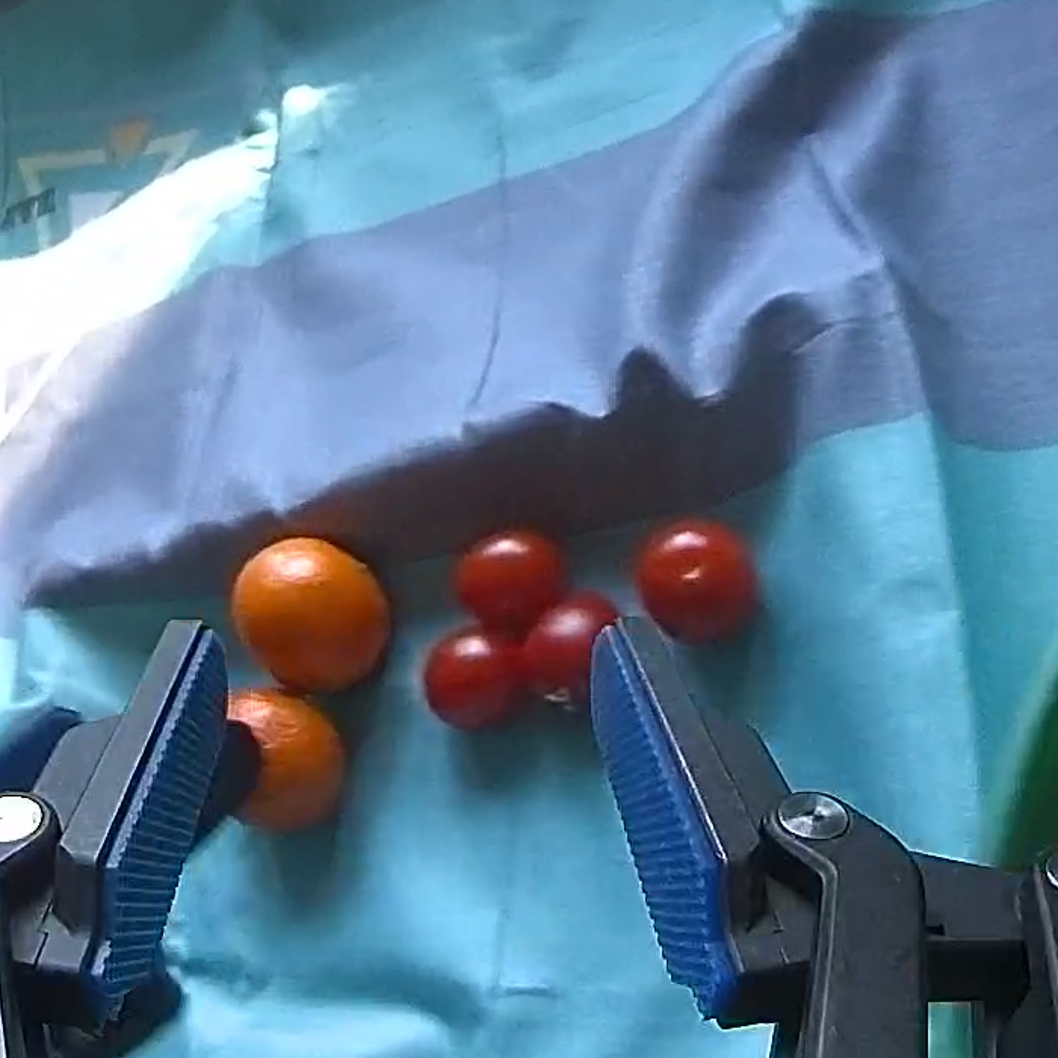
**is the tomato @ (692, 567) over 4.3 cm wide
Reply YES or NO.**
NO

